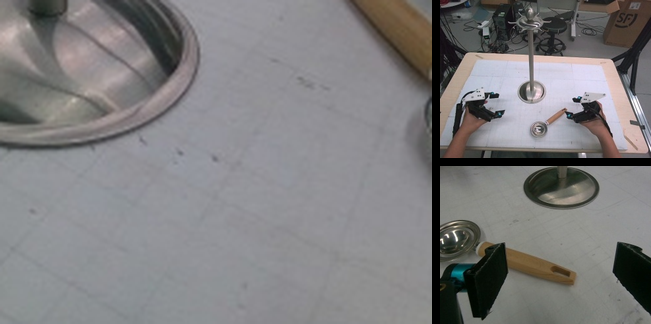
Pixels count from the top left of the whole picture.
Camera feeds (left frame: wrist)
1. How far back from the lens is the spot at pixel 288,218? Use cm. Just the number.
20.7
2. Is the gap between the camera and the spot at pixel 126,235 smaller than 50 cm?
Yes
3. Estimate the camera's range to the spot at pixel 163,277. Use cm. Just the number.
17.9
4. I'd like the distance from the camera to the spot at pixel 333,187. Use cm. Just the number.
22.2
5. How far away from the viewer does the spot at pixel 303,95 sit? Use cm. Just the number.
26.2
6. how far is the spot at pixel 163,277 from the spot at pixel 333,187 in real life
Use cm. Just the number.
8.2
